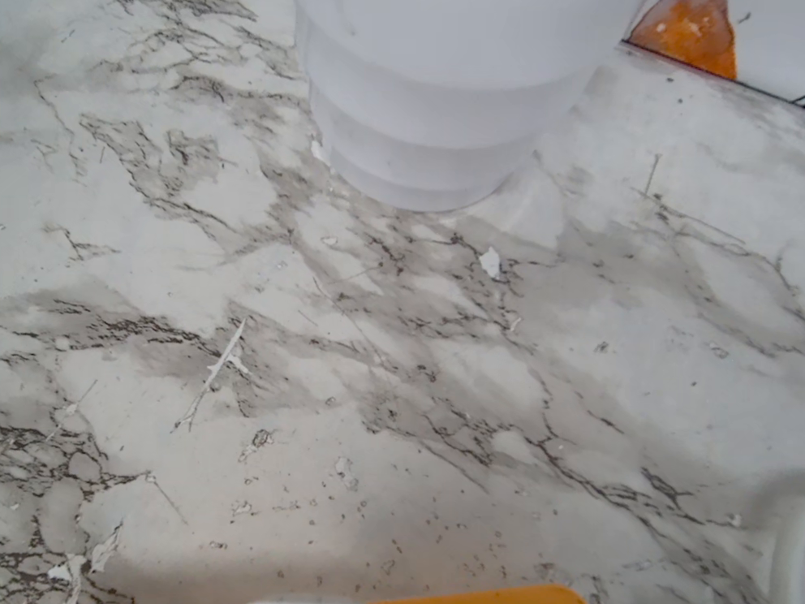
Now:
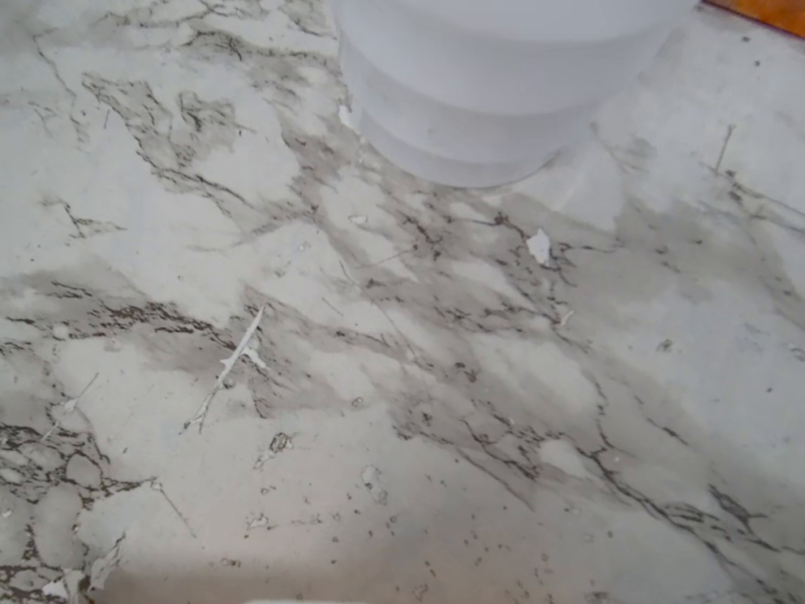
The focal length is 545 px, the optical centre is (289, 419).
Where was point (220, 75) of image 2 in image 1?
[204, 114]
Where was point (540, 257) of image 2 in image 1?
[491, 272]
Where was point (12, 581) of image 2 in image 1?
[20, 566]
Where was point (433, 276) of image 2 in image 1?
[397, 290]
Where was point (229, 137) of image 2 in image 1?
[213, 169]
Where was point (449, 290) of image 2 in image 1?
[411, 301]
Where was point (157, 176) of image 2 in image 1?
[149, 205]
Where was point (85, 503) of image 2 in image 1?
[86, 496]
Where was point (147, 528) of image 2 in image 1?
[142, 517]
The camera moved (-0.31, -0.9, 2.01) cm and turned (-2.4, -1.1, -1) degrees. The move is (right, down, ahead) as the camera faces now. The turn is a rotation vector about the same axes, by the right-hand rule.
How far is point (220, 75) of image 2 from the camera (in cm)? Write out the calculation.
Match in image 1: (204, 114)
Lens distortion: small, but non-square pixels can throw off triangulation
Estimated depth ≈ 22.3 cm
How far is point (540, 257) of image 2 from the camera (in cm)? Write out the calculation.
Match in image 1: (491, 272)
Lens distortion: small, but non-square pixels can throw off triangulation
Estimated depth ≈ 19.5 cm
